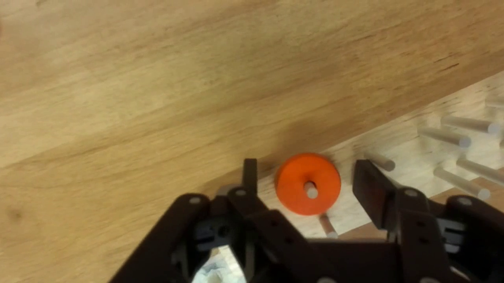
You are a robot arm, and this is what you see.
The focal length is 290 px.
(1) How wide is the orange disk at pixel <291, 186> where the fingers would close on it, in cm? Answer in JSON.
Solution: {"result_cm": 3.6}
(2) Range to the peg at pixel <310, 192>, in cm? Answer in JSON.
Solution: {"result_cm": 15.4}
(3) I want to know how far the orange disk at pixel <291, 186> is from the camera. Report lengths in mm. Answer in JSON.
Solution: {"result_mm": 162}
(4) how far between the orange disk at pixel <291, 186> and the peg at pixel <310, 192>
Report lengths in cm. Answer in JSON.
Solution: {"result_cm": 1.2}
